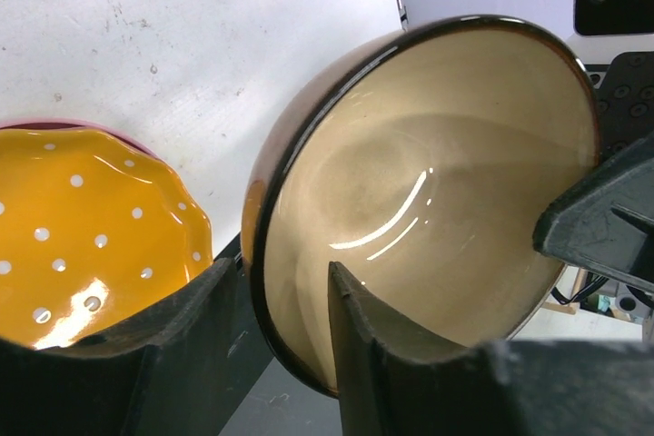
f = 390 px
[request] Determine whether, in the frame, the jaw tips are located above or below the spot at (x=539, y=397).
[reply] The jaw tips appear above the spot at (x=539, y=397) in the frame.
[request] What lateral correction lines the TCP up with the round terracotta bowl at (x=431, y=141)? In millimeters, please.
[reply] About 61 mm right.
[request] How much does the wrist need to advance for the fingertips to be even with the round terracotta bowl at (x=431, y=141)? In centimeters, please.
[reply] Something like 4.7 cm.
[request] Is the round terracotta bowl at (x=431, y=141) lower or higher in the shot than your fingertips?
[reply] The round terracotta bowl at (x=431, y=141) is higher in the shot.
